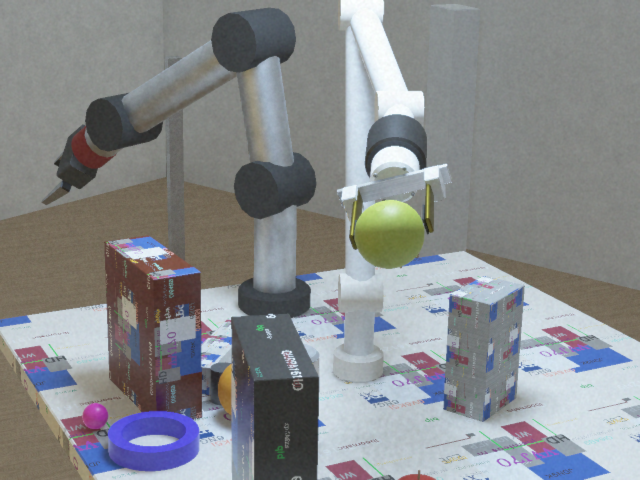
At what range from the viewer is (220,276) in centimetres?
469.2

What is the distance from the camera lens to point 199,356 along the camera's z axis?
4.845 ft

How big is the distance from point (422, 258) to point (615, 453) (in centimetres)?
74.5

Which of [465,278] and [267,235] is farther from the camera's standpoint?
[465,278]

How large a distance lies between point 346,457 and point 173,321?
0.862 feet

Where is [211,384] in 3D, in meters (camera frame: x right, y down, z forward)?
(-0.139, 0.185, 1.540)

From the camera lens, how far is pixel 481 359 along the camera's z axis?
4.877 feet

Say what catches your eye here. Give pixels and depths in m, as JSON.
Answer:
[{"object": "box", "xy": [154, 326], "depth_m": 1.434}, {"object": "ball", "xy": [95, 416], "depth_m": 1.453}]

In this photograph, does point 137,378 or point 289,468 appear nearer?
point 289,468

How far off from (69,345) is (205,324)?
20.7 centimetres

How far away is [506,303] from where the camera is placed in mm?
1494

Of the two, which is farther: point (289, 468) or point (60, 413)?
point (60, 413)

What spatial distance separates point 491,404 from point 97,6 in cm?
440.9

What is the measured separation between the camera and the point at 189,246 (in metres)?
5.045

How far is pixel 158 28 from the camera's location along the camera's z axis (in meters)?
5.879

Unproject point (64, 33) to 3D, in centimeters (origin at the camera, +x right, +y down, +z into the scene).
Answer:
(-115.4, -93.3, 542.5)

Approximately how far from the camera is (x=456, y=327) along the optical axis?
4.913ft

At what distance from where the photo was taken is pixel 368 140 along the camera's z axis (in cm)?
141.2
